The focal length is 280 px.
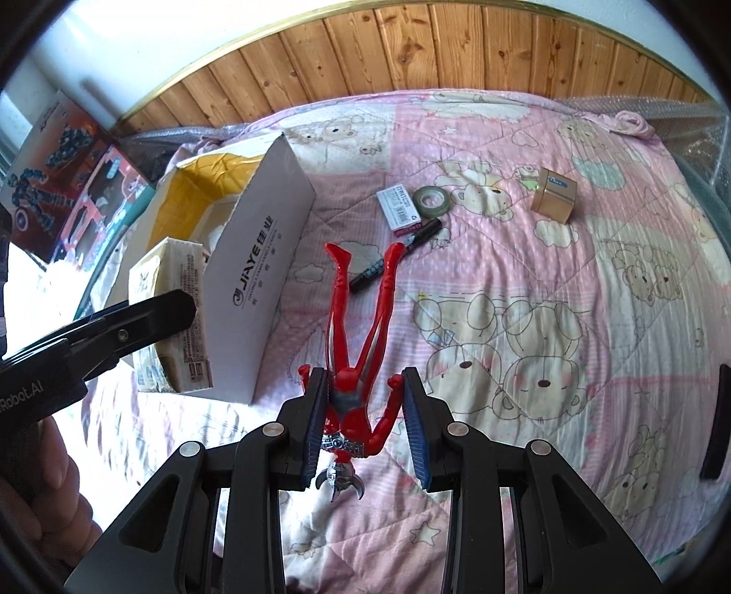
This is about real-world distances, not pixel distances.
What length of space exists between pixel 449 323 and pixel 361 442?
0.194 m

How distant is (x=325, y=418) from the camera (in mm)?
105

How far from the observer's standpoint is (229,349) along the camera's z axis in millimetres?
253

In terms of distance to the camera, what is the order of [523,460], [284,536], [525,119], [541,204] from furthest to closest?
[525,119] > [541,204] > [284,536] > [523,460]

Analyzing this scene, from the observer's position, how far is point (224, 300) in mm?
243

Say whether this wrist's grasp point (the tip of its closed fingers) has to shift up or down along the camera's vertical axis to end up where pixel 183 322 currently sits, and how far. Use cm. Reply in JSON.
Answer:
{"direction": "up", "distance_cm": 2.7}

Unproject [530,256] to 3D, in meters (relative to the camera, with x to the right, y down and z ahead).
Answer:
(0.196, -0.054, 0.282)

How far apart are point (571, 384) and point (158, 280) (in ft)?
1.114

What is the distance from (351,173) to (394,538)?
467 millimetres

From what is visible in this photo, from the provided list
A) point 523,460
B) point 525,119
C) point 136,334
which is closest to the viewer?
point 523,460

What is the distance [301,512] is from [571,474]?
274 millimetres

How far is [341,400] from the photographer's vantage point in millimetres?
113

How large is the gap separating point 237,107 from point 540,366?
0.751 metres

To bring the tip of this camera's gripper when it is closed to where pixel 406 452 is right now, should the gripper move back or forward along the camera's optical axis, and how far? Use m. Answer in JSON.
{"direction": "forward", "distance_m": 0.107}

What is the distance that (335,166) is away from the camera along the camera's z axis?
1.341 feet

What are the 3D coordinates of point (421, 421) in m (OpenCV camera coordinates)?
(0.019, 0.038, 0.083)

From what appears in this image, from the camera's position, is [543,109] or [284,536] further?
[543,109]

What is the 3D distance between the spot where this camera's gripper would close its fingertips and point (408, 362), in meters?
0.151

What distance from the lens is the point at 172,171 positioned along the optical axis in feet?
1.132

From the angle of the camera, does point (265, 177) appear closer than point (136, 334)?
No

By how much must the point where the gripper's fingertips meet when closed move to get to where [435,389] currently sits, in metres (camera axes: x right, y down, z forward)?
(0.069, 0.048, 0.127)

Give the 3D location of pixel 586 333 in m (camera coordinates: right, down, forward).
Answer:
(0.242, 0.033, 0.231)

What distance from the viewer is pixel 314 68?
0.407 meters

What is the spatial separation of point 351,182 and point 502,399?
0.342 meters

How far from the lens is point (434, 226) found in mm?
315

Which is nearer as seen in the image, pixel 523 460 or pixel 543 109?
pixel 523 460

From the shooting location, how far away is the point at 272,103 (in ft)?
1.615
